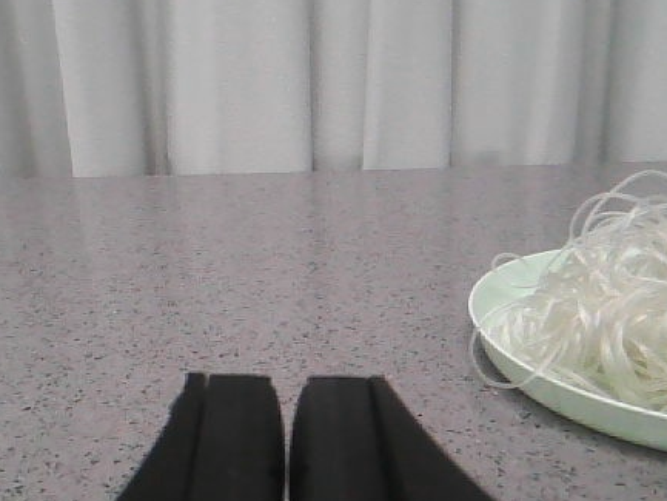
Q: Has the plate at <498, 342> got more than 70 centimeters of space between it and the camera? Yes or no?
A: No
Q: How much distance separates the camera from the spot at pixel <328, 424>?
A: ~10.3 centimeters
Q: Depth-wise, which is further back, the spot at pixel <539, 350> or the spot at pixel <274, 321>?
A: The spot at pixel <274, 321>
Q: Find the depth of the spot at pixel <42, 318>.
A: ~41.1 centimeters
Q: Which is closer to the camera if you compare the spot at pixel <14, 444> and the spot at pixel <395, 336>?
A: The spot at pixel <14, 444>
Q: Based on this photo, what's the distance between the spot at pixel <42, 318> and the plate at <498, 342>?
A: ~24.6 centimeters
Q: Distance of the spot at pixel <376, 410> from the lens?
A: ~10.5 centimeters
